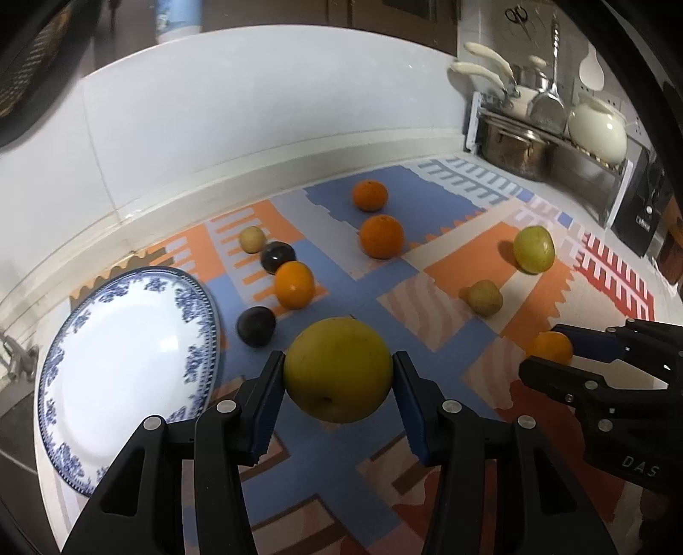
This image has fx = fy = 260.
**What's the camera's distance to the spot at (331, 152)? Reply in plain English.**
The spot at (331, 152) is at a depth of 358 millimetres.

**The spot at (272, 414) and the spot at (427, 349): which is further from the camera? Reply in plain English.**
Depth comparison of the spot at (272, 414) and the spot at (427, 349): the farther is the spot at (427, 349).

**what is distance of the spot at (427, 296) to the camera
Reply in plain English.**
The range from the camera to the spot at (427, 296) is 202 millimetres.

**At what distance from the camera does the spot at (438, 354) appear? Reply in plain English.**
Seen from the camera, the spot at (438, 354) lies at a depth of 164 millimetres.

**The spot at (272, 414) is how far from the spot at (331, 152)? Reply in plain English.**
Measured point to point, the spot at (331, 152) and the spot at (272, 414) are 371 millimetres apart.

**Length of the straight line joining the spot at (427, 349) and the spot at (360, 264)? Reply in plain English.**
Measured in 3D, the distance from the spot at (427, 349) to the spot at (360, 264) is 97 millimetres.

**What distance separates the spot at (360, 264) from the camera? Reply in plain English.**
The z-distance from the camera to the spot at (360, 264) is 230 millimetres.

